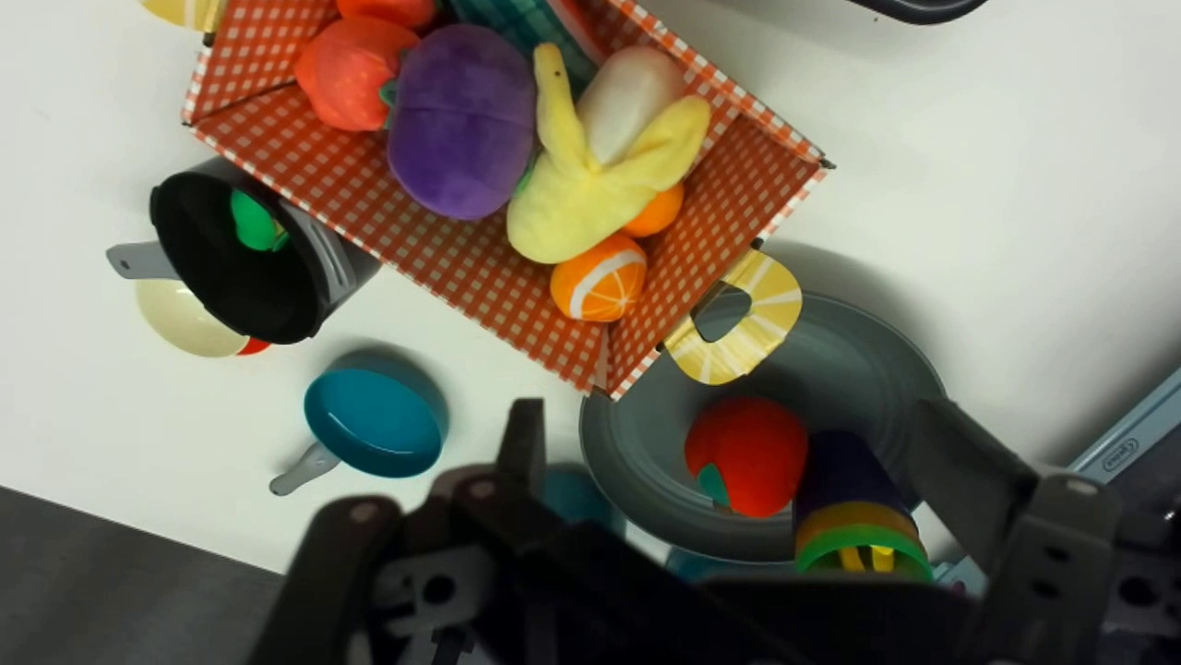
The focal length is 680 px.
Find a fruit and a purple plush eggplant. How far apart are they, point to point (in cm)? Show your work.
Fruit: pixel (747, 455), depth ≈ 43.5 cm
Purple plush eggplant: pixel (461, 125), depth ≈ 29.5 cm
Difference across the image ≈ 23.0 cm
Depth difference = 43.5 - 29.5 = 14.0 cm
Distance = sqrt(difference across the image^2 + depth difference^2) = sqrt(23.0^2 + 14.0^2) = 26.9 cm
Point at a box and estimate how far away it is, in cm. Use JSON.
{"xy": [434, 263], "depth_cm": 37.2}
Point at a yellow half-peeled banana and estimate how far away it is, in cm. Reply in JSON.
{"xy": [572, 208], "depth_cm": 32.4}
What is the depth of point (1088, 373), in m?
0.444
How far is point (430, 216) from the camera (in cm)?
38.7
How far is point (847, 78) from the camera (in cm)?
36.9
